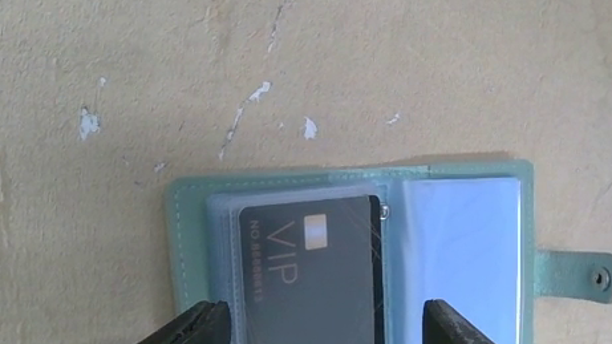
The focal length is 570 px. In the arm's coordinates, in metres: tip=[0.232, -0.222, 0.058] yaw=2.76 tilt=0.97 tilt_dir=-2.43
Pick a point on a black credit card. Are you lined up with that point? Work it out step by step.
Black credit card: at (308, 239)
Going straight down, the gripper lands at: (267, 297)
Error right in the picture ≈ 0.014 m
Error up in the picture ≈ 0.018 m
Picture right, in the arm's axes = (cos(yaw), sin(yaw)) = (cos(2.76), sin(2.76)) = (-0.928, 0.372)
Picture up, in the arm's axes = (-sin(yaw), cos(yaw)) = (-0.372, -0.928)
Move = error right · picture right + error up · picture up = 0.014 · (-0.928, 0.372) + 0.018 · (-0.372, -0.928) = (-0.020, -0.011) m
Target = tip + move = (0.232, -0.222) + (-0.020, -0.011) = (0.212, -0.233) m
Length of the move = √((-0.020)² + (-0.011)²) = 0.023 m
Lined up (within 0.02 m)? 0.023 ≥ 0.02, so no
